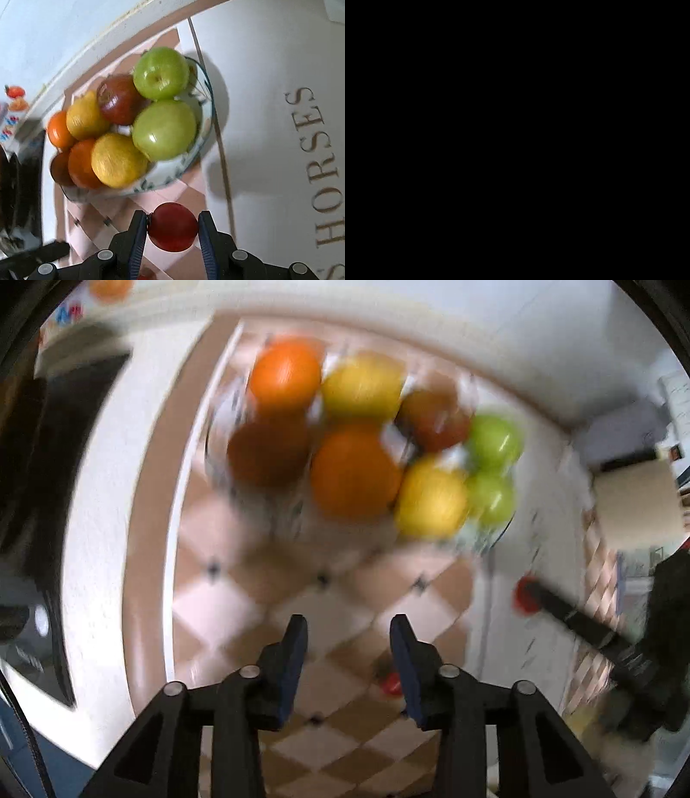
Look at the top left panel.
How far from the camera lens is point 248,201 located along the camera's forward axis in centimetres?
16.3

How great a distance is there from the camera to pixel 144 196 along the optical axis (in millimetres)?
225

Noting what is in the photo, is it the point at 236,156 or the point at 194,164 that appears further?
the point at 194,164

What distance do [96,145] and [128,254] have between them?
0.146 metres

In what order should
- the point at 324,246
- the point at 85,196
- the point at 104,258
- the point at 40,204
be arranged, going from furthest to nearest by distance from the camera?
1. the point at 40,204
2. the point at 85,196
3. the point at 324,246
4. the point at 104,258

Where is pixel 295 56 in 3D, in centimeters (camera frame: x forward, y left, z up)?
(16.9, -12.5, 9.1)

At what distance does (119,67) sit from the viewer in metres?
0.323

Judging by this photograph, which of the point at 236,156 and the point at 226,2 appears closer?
the point at 236,156

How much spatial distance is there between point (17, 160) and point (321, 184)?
0.603 m

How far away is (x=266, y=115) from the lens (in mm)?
174

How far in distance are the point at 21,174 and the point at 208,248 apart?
0.523 metres

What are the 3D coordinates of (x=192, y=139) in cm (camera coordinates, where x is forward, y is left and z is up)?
(17.5, -1.7, 0.1)

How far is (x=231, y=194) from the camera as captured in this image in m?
0.173

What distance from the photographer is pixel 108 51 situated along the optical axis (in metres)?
0.353

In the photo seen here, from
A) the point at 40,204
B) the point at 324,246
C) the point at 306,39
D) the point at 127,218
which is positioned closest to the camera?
the point at 324,246

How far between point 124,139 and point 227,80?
12.2 cm

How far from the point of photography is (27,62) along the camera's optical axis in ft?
1.072

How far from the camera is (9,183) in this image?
1.186ft

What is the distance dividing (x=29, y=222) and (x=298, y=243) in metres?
0.568

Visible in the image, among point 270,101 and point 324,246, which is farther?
point 270,101

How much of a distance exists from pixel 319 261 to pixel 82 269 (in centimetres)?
17.2

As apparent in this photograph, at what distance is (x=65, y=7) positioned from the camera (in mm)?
248

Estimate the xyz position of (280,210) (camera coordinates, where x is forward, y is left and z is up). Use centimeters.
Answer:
(14.5, -9.1, -5.6)
